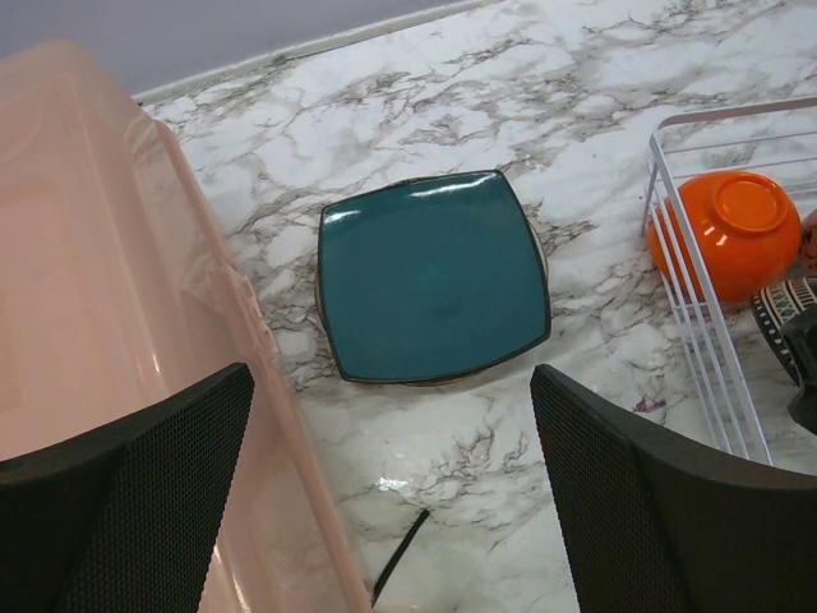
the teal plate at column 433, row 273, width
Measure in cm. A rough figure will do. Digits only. 19
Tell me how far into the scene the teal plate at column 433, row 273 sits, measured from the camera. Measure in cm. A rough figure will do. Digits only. 43
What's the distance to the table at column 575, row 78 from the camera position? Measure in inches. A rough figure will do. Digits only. 21
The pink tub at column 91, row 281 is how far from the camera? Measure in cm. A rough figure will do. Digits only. 25
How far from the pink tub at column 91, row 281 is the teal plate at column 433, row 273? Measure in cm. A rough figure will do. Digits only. 25
